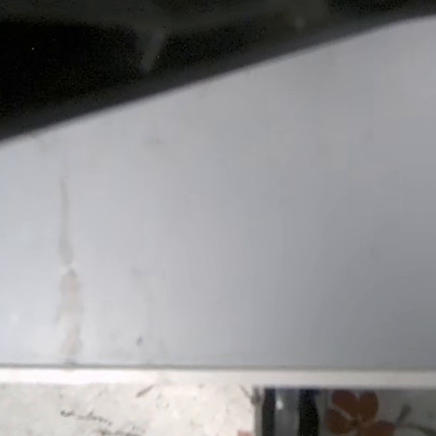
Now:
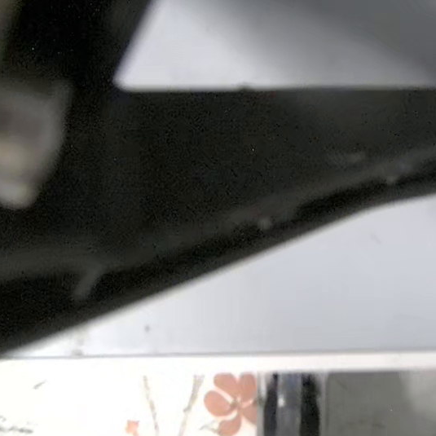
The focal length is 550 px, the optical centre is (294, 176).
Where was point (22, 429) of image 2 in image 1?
[128, 433]
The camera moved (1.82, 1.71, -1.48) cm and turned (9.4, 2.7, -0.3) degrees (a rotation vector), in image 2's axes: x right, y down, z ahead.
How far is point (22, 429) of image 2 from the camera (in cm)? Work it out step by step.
Same point in image 1: (128, 433)
Lens distortion: small, but non-square pixels can throw off triangulation
Depth ≈ 11.7 cm
